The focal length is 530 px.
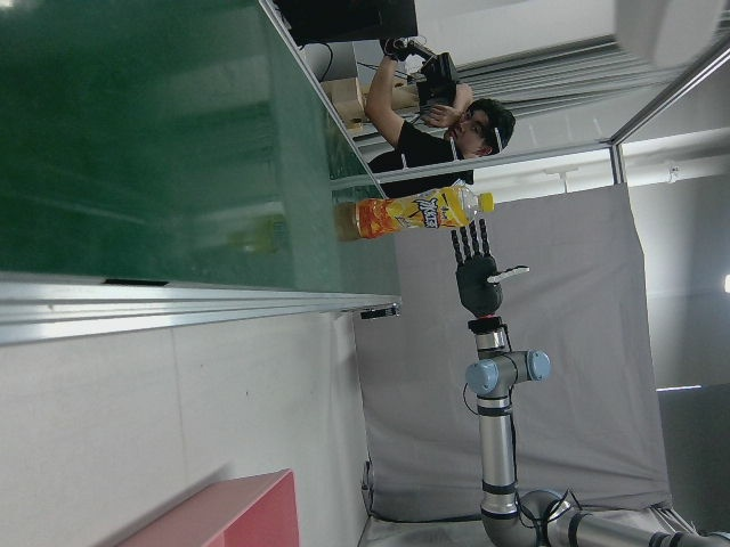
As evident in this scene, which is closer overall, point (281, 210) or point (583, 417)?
point (281, 210)

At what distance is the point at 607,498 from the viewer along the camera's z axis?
162.8cm

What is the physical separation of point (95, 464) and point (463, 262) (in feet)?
3.589

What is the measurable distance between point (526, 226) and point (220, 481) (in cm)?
129.4

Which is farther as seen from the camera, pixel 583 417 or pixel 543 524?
pixel 583 417

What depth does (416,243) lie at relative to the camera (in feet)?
5.701

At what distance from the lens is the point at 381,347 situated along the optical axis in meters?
1.758

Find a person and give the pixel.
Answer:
(439, 121)

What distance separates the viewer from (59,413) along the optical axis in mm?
436

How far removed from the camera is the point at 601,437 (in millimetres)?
1642

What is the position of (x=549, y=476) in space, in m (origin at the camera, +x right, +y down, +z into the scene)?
(0.574, 0.642, 1.655)

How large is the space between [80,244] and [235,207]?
6.00 inches

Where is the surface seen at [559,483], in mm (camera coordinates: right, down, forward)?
(605, 662, 1650)

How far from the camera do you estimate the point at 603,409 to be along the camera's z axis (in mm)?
1645

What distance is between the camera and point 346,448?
4.759 feet

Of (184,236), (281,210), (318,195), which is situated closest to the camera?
(184,236)

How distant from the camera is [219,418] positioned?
0.722 metres

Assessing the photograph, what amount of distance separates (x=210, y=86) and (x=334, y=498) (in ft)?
3.765
